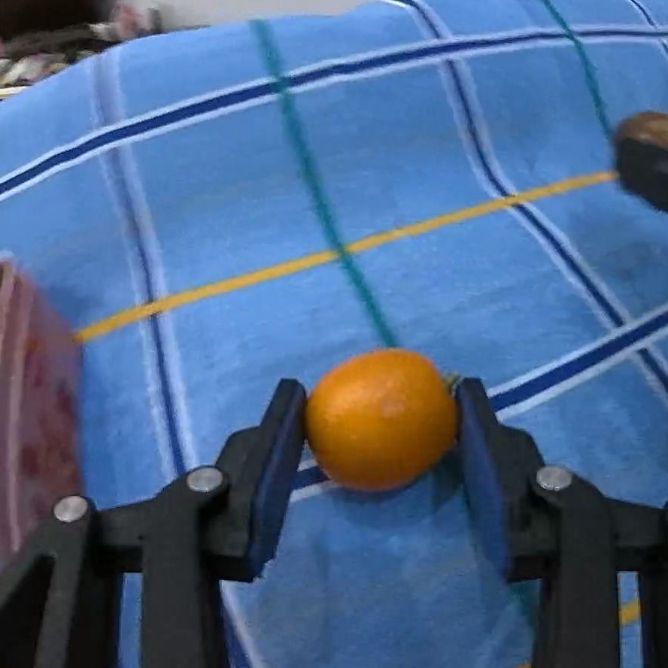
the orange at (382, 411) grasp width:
3.6 cm
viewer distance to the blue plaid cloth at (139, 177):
16.9 cm
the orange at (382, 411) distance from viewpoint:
10.2 cm
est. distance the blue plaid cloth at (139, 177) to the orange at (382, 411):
14.0 cm
